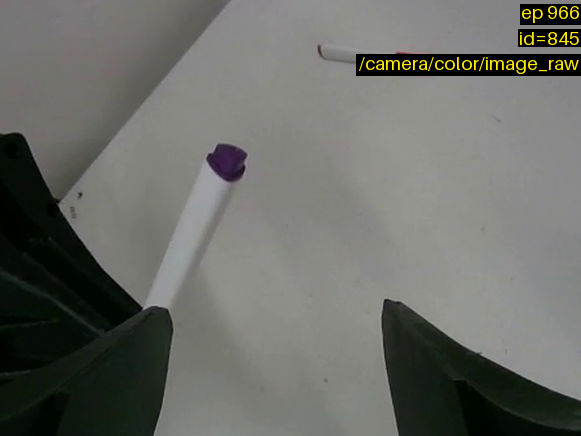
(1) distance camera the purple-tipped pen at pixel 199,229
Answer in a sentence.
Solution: The estimated depth of the purple-tipped pen at pixel 199,229 from the camera is 16.2 centimetres.
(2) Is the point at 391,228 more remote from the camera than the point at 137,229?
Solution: No.
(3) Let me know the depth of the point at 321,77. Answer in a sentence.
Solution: The camera is separated from the point at 321,77 by 48.0 centimetres.
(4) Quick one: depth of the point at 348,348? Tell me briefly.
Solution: The camera depth at the point at 348,348 is 35.2 centimetres.
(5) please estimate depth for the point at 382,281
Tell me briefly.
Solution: The depth of the point at 382,281 is 35.6 centimetres.
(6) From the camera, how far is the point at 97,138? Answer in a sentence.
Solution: The point at 97,138 appears at a camera distance of 72.6 centimetres.
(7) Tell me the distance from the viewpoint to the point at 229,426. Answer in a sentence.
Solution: The camera sees the point at 229,426 at a depth of 38.4 centimetres.
